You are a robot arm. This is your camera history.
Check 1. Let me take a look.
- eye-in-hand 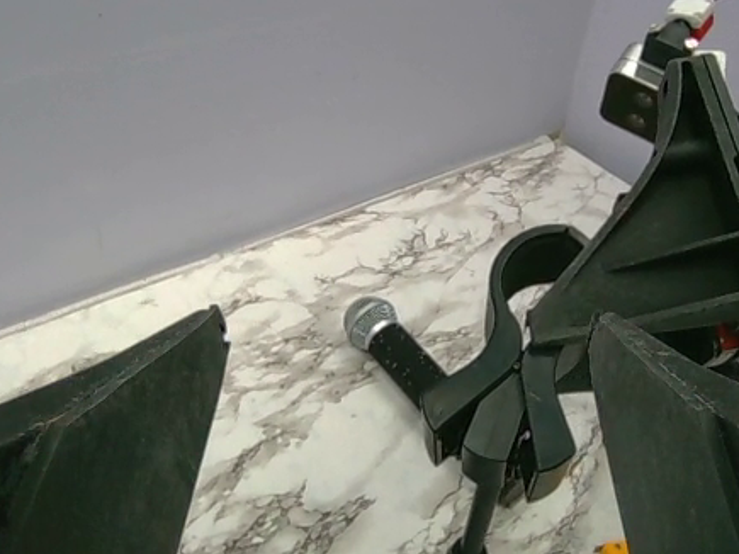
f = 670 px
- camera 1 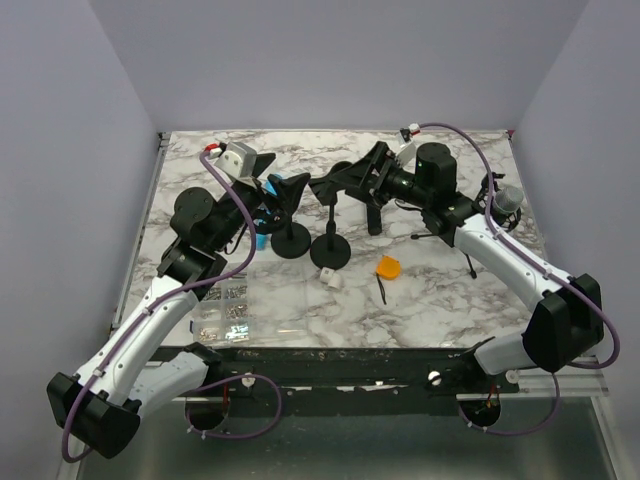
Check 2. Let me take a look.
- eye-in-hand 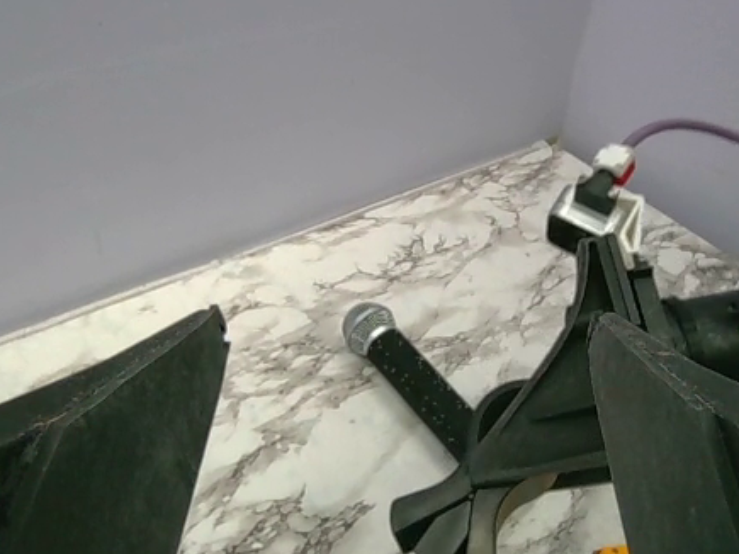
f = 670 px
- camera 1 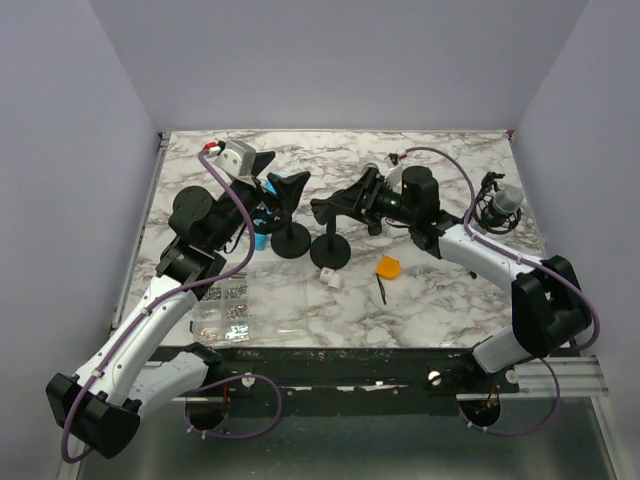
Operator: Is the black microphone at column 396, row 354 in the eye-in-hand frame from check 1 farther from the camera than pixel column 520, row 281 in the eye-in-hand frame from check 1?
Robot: yes
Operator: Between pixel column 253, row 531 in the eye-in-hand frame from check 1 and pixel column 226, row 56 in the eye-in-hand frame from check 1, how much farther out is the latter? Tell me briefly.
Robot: Approximately 4.2 inches.
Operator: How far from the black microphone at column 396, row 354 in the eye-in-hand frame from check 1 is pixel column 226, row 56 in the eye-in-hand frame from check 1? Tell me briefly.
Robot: Best guess: 12.4 inches.
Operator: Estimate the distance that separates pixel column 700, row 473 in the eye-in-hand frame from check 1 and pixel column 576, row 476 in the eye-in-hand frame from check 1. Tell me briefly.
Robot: I'd say 19.9 inches.
